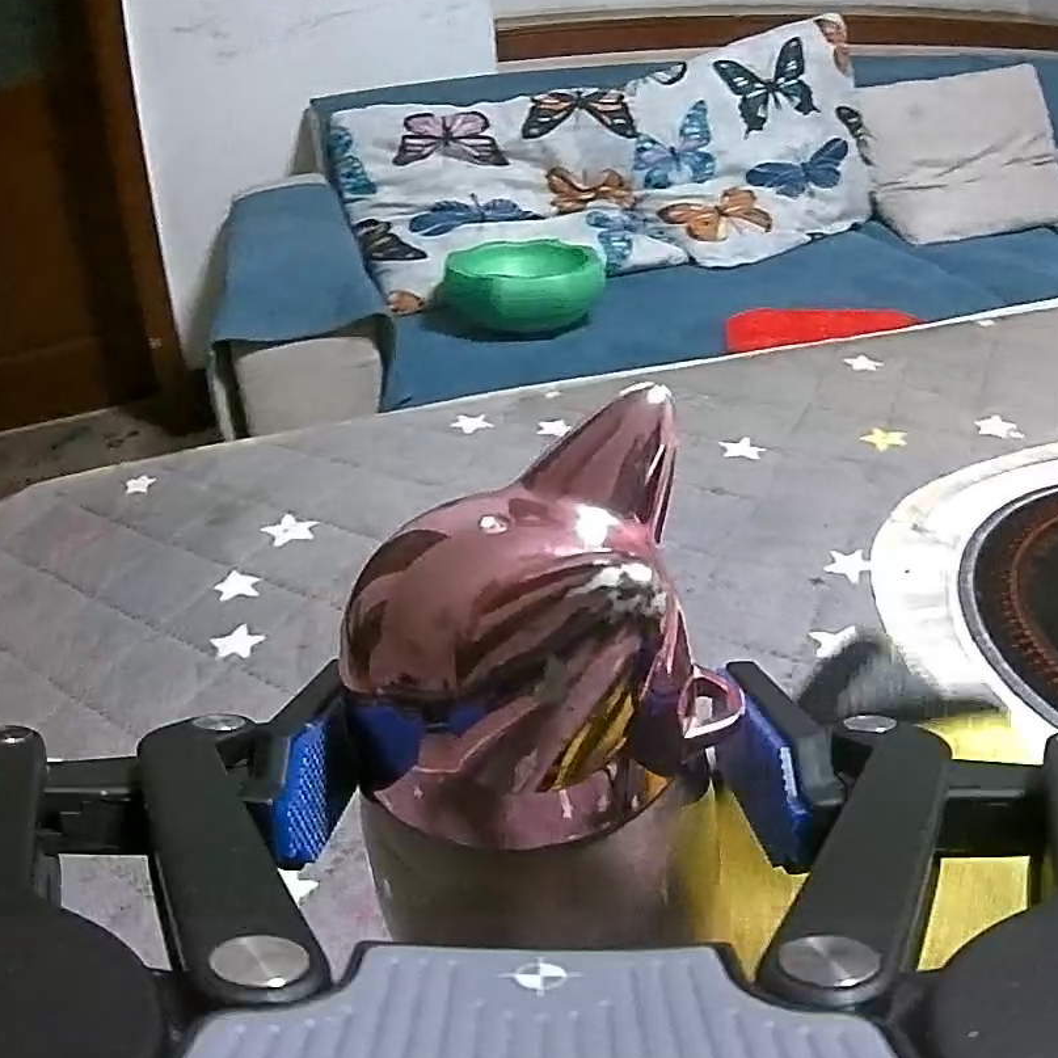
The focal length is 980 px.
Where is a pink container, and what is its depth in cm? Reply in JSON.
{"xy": [522, 677], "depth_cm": 11.8}
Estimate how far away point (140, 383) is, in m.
2.335
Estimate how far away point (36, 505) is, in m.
0.522
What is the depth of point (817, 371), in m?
0.633
